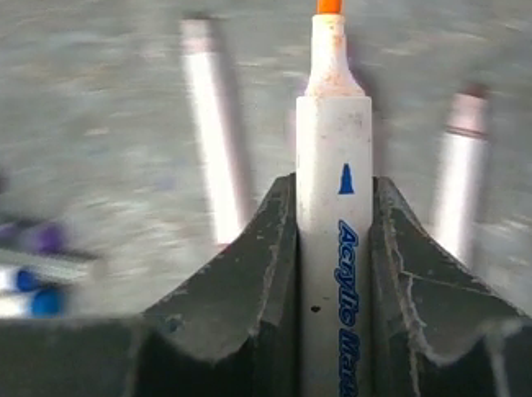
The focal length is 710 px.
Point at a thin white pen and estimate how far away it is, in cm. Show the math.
Pixel: (336, 105)
Endpoints: (300, 237), (367, 237)
Span in the image = 367 − 300 = 67 px
Actual span ≈ 1.1 cm
Distance = focal length × actual span ÷ span in the image = 710 × 1.1 ÷ 67 = 11.7 cm
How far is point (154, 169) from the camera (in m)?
0.26
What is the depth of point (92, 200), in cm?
26.8
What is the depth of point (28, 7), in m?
0.28
